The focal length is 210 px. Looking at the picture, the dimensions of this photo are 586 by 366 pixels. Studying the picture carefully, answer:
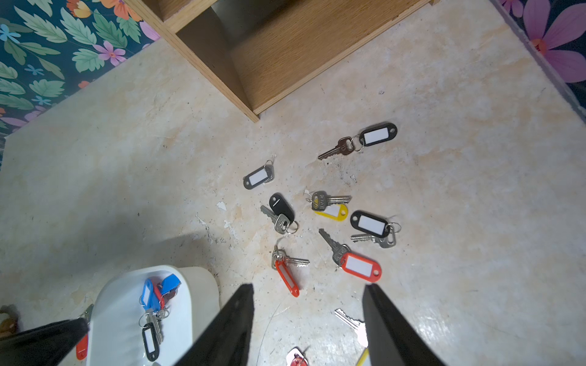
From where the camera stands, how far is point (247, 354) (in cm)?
8.4

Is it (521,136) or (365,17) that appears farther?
(365,17)

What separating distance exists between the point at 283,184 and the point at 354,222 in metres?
0.111

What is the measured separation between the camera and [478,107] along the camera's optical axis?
25.3cm

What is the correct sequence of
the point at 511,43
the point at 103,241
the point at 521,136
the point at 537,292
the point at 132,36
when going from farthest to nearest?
1. the point at 132,36
2. the point at 103,241
3. the point at 511,43
4. the point at 521,136
5. the point at 537,292

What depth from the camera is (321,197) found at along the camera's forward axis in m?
0.283

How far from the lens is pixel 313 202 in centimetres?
28.4

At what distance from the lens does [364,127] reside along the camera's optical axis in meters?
0.288

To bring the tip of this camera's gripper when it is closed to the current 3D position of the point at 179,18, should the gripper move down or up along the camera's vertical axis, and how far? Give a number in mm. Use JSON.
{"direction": "up", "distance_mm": 178}

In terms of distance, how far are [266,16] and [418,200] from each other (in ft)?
1.254

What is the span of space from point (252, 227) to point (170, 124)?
10.52 inches

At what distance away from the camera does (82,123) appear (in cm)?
49.6

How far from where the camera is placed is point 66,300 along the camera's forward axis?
0.387 m

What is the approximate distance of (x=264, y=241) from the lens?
29.5 centimetres

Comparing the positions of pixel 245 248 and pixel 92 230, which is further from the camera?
pixel 92 230

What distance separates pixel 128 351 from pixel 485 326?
460 millimetres

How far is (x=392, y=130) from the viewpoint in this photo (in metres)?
0.274

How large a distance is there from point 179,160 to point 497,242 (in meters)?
0.471

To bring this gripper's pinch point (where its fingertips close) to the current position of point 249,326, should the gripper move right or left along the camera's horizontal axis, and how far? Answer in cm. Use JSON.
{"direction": "left", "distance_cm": 2.3}

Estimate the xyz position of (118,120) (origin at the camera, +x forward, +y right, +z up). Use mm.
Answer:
(456, -409, 122)

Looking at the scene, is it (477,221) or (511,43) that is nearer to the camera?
(477,221)

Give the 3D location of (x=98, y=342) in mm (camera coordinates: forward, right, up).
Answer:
(270, -268, -201)

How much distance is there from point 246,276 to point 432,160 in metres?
0.287

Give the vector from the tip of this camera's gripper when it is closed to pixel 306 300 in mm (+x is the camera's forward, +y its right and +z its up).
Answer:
(167, 5, -95)

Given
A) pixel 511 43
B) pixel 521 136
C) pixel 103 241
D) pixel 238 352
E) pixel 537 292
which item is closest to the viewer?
pixel 238 352

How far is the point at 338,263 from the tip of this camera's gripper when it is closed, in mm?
177

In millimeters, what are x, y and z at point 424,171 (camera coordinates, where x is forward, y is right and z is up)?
(254, 152, 8)
